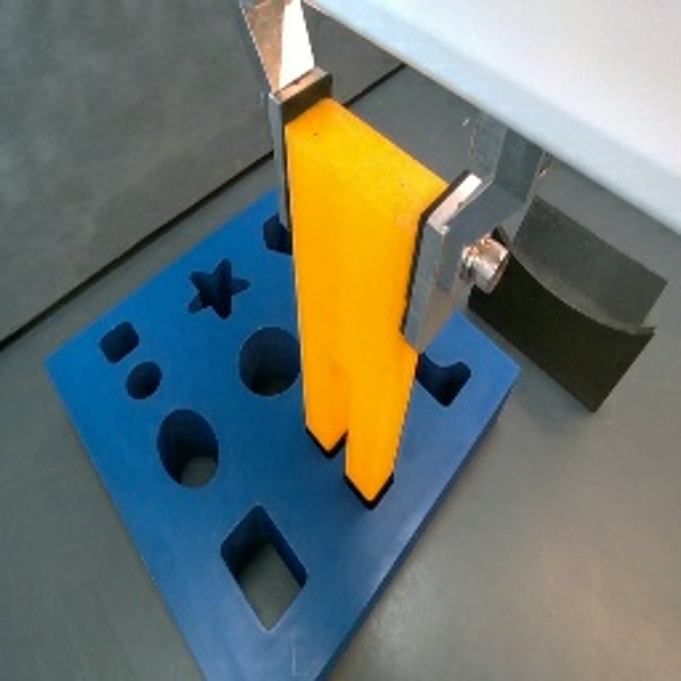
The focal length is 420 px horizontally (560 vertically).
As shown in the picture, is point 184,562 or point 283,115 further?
point 184,562

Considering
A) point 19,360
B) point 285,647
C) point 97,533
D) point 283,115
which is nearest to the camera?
point 283,115

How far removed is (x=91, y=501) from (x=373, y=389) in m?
0.223

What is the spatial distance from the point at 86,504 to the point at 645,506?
382 millimetres

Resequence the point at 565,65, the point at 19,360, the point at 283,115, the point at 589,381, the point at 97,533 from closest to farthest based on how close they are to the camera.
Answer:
the point at 565,65 → the point at 283,115 → the point at 97,533 → the point at 589,381 → the point at 19,360

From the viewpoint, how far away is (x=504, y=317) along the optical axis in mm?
343

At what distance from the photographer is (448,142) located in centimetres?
48.6

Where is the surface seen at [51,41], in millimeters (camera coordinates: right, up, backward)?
(-236, 190, -347)

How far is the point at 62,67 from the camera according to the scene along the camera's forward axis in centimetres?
35.1

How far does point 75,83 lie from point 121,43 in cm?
5.0

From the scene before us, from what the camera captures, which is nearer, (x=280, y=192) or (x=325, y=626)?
(x=280, y=192)

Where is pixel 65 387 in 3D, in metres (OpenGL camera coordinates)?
(-0.170, -0.021, -0.263)

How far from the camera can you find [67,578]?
25.7cm

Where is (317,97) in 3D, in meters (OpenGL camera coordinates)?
(-0.005, 0.062, -0.139)

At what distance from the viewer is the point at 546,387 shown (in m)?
0.329

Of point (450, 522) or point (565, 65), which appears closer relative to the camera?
point (565, 65)

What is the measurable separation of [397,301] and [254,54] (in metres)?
0.073

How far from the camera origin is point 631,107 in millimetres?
61

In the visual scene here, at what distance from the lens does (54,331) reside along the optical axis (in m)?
0.347

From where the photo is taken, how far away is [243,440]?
24.9cm

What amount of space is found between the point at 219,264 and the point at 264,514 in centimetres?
15.1

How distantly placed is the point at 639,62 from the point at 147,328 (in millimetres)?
285

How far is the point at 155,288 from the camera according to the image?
0.304 metres
